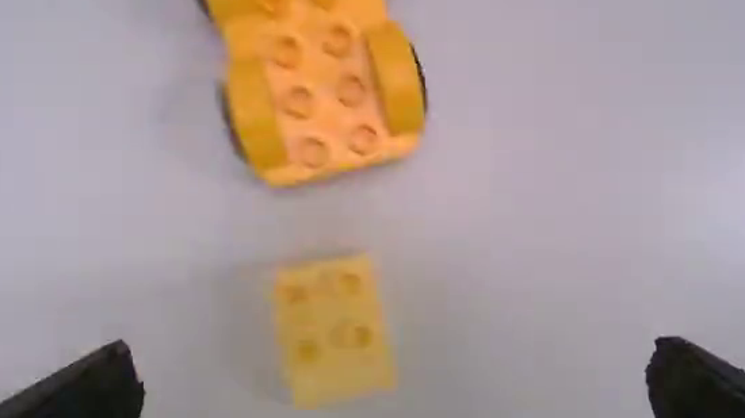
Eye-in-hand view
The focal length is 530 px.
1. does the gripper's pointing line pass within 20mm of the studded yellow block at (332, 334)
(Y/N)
N
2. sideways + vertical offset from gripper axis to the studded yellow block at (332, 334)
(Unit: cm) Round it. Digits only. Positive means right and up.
-2, -4
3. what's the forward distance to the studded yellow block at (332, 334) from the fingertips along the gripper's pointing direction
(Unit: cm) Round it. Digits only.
5
